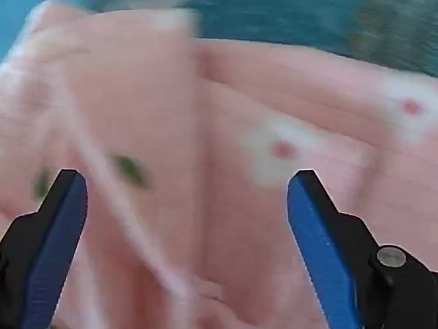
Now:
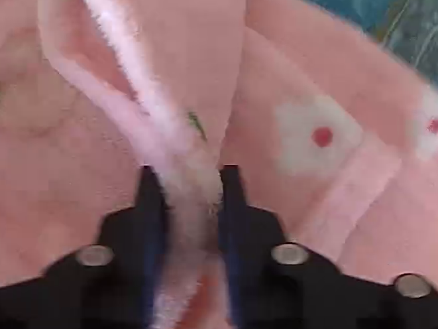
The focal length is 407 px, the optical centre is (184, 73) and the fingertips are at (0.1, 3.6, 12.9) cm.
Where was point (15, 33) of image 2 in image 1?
[55, 131]
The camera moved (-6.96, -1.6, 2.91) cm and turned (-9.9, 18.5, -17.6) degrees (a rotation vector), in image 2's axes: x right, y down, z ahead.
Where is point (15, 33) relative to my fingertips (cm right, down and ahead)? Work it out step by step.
In image 1: (55, 131)
Lens distortion: noticeable, but triangulation still works here
Corrected for the turn = (55, 131) rotated by (9.9, -18.5, 17.6) degrees = (-113, -7)
Disparity in x = -113 − 15 = -128 px
Pixels from centre = -113 − 184 = -297 px
Depth = (focal length × move right − pixels from centre × move ahead) ÷ disparity = (407 × (-6.96) − (-297) × 2.91) ÷ (-128) = (-2832.72 − (-864.27)) ÷ (-128) = -1968.45 ÷ (-128) = 15.4 cm
Right of the camera ≈ -6.8 cm
Down from the camera ≈ -1.6 cm
From the fingertips = (right, down, depth) − fingertips = (-6.8, -1.6, 15.4) − (0.1, 3.6, 12.9) = (-6.9, -5.2, 2.5) cm
Would closing now pinch that exact spot? no
